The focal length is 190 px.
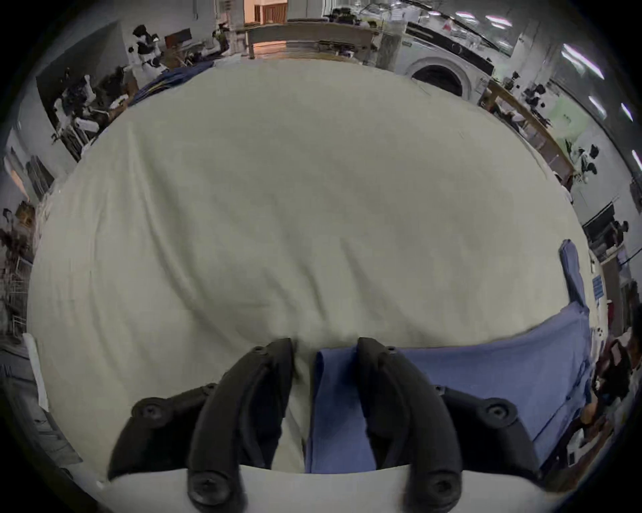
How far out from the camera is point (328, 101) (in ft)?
0.722

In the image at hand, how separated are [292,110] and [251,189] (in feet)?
0.489

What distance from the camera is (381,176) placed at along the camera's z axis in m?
0.162

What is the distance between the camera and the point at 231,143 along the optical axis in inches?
6.51

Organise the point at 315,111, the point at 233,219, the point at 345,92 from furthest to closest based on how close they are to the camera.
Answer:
the point at 345,92 → the point at 315,111 → the point at 233,219

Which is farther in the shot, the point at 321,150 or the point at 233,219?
the point at 321,150

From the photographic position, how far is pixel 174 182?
0.466 ft

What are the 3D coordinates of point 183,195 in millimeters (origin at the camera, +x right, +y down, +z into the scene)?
(-125, -56, 137)

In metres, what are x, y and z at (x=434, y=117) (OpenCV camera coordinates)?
(0.208, -0.257, 0.248)

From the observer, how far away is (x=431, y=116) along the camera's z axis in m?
0.249

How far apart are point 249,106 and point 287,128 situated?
0.098 m

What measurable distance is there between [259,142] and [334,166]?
8.5cm

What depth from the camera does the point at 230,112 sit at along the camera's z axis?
19.6cm

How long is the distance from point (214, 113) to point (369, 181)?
0.248m

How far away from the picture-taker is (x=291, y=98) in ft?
0.714

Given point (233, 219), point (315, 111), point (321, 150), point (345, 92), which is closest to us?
point (233, 219)

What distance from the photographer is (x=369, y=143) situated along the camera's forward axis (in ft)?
0.592

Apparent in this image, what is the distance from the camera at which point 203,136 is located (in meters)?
0.171

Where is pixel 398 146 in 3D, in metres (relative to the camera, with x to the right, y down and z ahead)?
(0.090, -0.129, 0.186)

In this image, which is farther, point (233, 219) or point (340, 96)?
point (340, 96)

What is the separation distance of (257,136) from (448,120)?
1.201 feet

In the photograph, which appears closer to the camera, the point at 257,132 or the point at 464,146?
the point at 257,132

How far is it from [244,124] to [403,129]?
206 millimetres
